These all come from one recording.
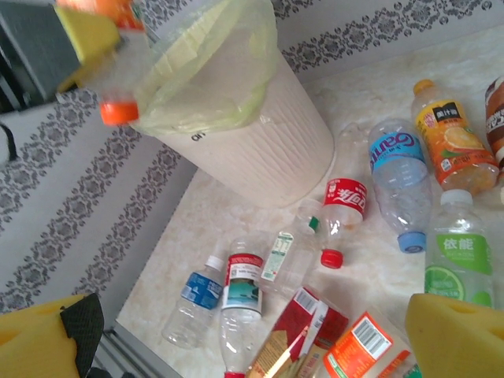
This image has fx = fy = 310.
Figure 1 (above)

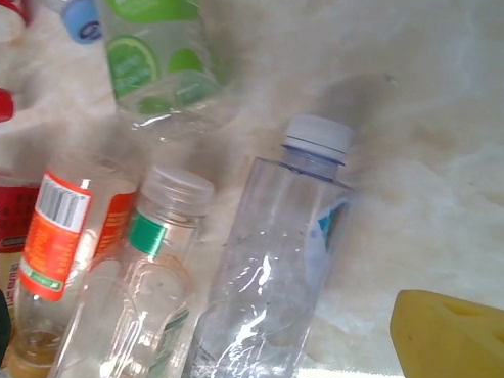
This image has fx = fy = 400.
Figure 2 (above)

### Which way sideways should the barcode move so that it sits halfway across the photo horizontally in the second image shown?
right

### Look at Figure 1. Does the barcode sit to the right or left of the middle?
right

